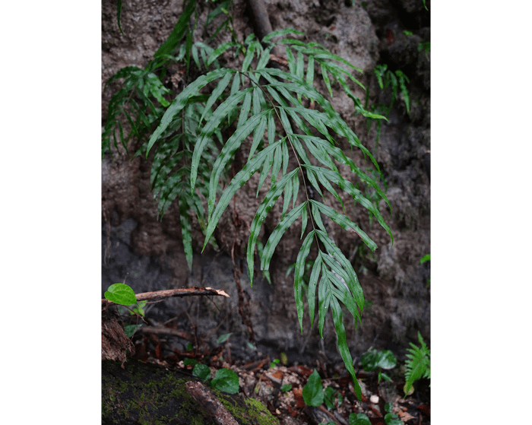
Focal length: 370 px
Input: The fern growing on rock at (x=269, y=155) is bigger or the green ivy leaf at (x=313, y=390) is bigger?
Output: fern growing on rock
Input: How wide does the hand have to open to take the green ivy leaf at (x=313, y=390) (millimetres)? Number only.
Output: 38
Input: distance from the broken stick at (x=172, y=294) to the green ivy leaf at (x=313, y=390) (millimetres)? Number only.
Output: 338
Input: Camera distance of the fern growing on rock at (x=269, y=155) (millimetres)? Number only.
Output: 487
